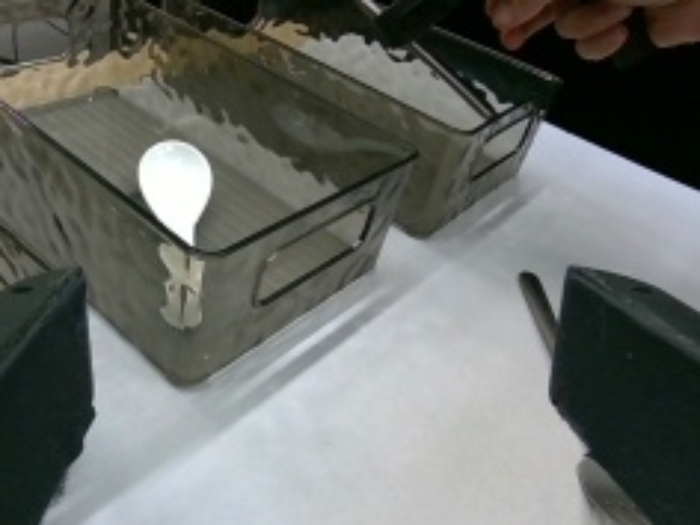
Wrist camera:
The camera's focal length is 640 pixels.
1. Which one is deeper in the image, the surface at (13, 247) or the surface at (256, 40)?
The surface at (256, 40)
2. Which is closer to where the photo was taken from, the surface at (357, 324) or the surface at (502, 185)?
The surface at (357, 324)
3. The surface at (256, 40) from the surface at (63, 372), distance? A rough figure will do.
38 cm
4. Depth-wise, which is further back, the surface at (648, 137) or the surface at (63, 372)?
The surface at (648, 137)
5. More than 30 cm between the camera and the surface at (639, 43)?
Yes
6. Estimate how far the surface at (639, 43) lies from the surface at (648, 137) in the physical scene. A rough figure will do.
60 cm
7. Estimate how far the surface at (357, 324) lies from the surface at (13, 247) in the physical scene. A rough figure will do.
18 cm
